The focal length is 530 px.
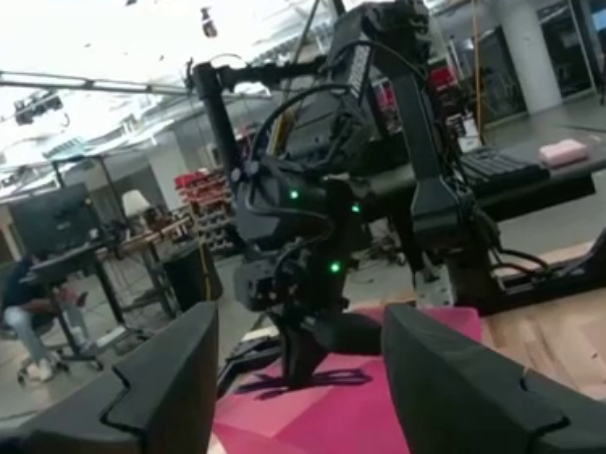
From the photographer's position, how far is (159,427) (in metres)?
0.061

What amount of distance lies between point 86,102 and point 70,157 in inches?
22.16

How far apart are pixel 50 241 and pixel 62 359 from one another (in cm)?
96.8

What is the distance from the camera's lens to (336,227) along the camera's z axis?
0.495 m

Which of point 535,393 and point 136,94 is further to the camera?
point 136,94

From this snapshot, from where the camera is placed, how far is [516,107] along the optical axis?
4950 millimetres

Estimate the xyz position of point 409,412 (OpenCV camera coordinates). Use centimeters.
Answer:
(1.8, 3.3, 9.3)

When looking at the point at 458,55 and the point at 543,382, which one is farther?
the point at 458,55

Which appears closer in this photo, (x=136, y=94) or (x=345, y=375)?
(x=345, y=375)

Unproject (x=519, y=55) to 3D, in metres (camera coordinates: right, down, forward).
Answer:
(1.928, -1.537, 4.886)

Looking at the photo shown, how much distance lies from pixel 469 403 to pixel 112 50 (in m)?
5.279

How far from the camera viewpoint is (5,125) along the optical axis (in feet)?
15.690

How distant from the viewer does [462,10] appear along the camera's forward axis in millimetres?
4805

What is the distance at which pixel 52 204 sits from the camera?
386.1cm

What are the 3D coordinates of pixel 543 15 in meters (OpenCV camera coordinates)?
(2.130, -1.886, 4.865)

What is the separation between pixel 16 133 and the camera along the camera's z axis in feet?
15.765

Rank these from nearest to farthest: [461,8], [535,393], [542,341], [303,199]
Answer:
[535,393]
[303,199]
[542,341]
[461,8]

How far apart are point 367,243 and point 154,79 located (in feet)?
15.514

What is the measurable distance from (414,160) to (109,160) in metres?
4.729

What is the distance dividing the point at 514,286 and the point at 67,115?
5017 millimetres

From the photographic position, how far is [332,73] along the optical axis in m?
0.572

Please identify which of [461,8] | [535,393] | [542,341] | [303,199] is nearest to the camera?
[535,393]

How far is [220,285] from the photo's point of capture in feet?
14.416
